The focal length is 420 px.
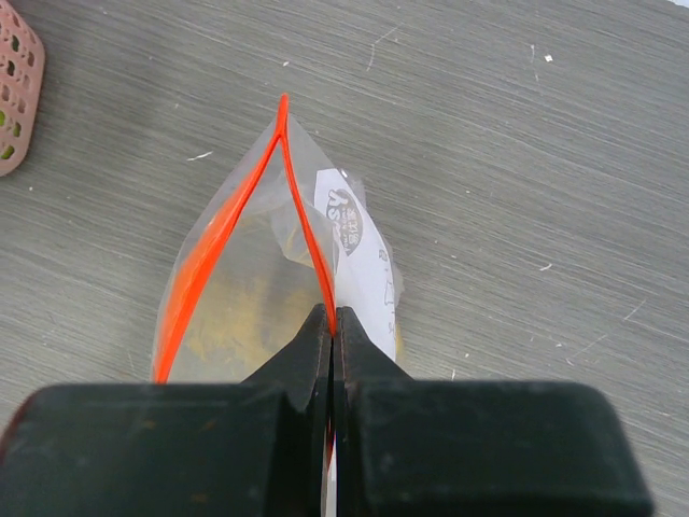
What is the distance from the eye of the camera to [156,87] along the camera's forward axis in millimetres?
405

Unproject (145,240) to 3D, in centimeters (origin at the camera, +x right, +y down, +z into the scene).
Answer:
(-17.8, -2.1, 38.9)

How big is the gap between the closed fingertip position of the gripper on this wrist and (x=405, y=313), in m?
0.249

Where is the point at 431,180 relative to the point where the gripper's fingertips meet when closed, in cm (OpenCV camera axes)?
(9.0, -9.7, 25.3)

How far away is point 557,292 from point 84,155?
464 mm

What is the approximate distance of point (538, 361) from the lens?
0.388 metres

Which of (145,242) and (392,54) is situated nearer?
(145,242)

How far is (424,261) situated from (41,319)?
0.353 m

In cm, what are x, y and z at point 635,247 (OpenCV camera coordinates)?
(28.5, -1.6, 40.2)

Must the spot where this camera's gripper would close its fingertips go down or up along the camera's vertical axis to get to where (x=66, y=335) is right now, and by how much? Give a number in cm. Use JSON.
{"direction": "down", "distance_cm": 4.7}

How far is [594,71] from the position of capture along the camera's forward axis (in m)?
0.419

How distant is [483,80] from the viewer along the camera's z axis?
41.5 cm

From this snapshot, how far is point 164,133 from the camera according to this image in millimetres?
400

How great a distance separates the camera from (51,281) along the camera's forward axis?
38.2cm

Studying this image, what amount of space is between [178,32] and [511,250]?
38.6 cm

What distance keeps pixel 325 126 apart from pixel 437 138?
0.109 metres

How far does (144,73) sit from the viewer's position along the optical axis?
15.97 inches

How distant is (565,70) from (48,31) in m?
0.510

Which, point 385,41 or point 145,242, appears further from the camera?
point 385,41

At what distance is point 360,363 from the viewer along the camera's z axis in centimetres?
9.1

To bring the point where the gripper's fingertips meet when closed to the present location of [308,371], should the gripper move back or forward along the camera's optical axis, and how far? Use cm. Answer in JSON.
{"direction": "back", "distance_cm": 6.3}

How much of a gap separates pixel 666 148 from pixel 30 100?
0.606 metres

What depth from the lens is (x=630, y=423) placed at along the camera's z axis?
0.384 m

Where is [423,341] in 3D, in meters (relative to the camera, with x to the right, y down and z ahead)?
(0.078, 0.072, 0.386)
